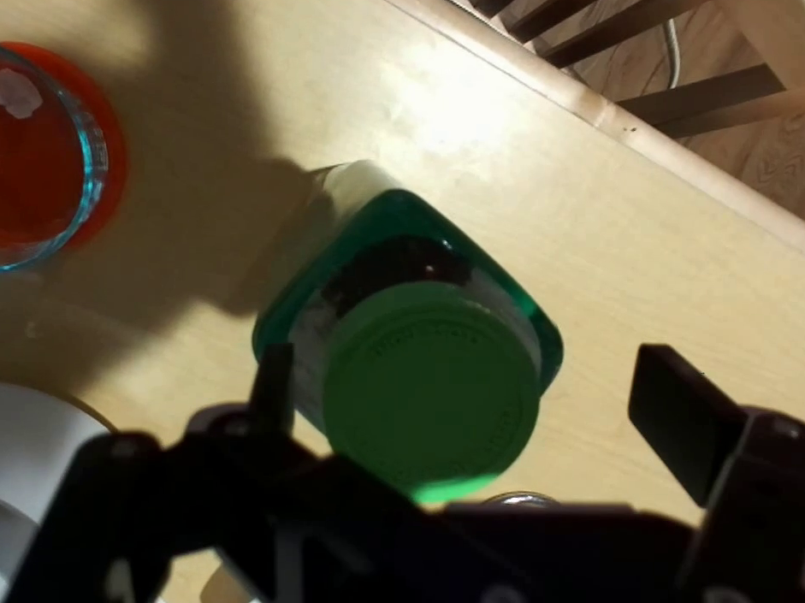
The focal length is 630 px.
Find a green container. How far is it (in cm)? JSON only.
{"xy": [429, 347], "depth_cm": 15.4}
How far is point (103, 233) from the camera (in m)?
0.500
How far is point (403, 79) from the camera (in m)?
0.480
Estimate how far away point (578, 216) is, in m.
0.517
